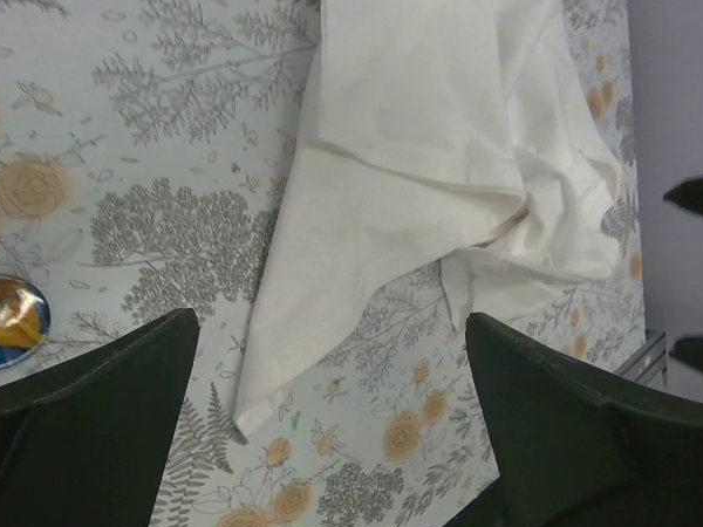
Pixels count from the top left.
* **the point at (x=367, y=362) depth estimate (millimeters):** 347
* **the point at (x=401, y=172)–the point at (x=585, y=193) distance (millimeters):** 301
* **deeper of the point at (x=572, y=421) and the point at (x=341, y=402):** point at (x=341, y=402)
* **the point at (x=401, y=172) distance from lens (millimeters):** 327
